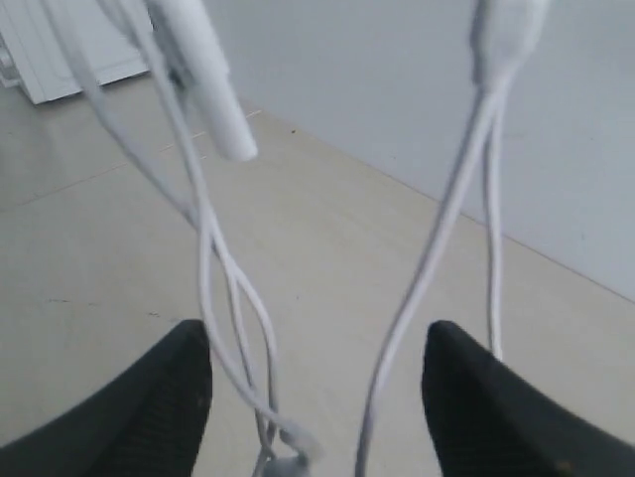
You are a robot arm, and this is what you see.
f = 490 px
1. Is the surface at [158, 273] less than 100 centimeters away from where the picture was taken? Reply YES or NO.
YES.
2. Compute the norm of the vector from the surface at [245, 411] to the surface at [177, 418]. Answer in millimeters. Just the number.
347
